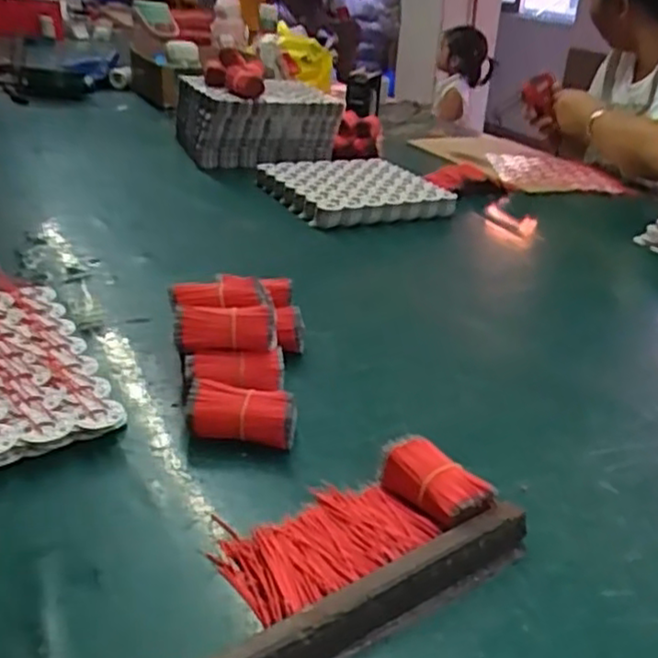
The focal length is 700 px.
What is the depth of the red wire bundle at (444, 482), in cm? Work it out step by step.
Edge pixels: (385, 449), (477, 515)
True span ~ 6.8 cm
Span in the image = sqrt((477 - 385)**2 + (515 - 449)**2) = 113 px
Distance = focal length * true span / span in the image = 700 * 6.8 / 113 = 42.1 cm
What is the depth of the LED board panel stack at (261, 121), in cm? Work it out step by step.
Edge pixels: (175, 117), (339, 124)
True span ~ 27.3 cm
Span in the image = sqrt((339 - 175)**2 + (124 - 117)**2) = 164 px
Distance = focal length * true span / span in the image = 700 * 27.3 / 164 = 116.5 cm
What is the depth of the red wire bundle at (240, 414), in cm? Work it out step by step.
Edge pixels: (186, 405), (295, 420)
True span ~ 7.4 cm
Span in the image = sqrt((295 - 186)**2 + (420 - 405)**2) = 110 px
Distance = focal length * true span / span in the image = 700 * 7.4 / 110 = 47.1 cm
